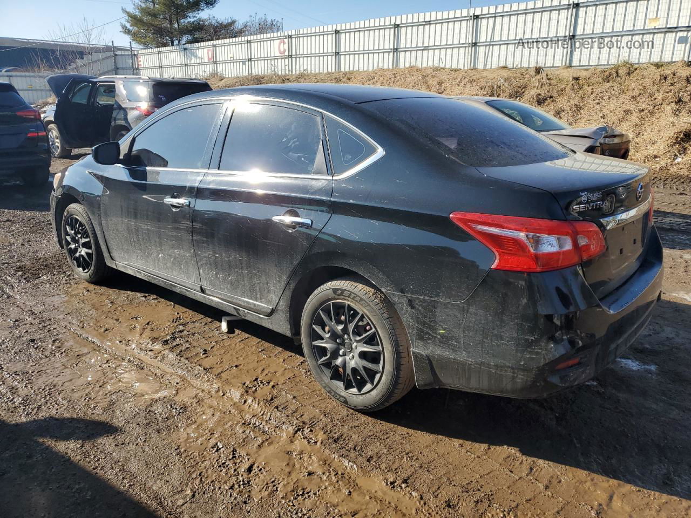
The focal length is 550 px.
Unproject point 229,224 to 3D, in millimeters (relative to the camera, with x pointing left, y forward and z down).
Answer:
(726, 3430, -218)

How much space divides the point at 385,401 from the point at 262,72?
28.2 metres

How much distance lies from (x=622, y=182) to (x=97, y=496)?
2.83 metres

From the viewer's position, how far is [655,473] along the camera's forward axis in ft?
8.38

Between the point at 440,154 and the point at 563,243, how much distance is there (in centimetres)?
75

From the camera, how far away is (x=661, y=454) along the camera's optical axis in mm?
2691

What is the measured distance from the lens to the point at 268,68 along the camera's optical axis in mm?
28266

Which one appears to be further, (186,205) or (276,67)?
(276,67)

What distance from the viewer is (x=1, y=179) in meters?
11.0

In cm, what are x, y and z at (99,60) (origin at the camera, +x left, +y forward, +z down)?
(1749, 3891, -1415)

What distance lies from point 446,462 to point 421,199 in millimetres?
1272

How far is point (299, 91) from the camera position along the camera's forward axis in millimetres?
3387

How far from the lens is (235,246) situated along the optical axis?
11.2 ft

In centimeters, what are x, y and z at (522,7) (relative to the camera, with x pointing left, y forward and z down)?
(-598, 1844, -849)

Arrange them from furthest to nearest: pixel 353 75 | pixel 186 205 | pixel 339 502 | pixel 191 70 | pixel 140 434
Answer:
1. pixel 191 70
2. pixel 353 75
3. pixel 186 205
4. pixel 140 434
5. pixel 339 502

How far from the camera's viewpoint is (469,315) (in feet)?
8.09

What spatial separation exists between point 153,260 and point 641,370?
3.46 m

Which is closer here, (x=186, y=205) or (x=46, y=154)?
(x=186, y=205)

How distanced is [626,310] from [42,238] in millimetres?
6519

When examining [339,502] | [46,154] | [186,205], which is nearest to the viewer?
[339,502]

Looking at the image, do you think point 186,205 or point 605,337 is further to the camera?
point 186,205

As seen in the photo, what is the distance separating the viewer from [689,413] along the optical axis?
3.02m

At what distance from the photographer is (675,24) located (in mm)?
15047
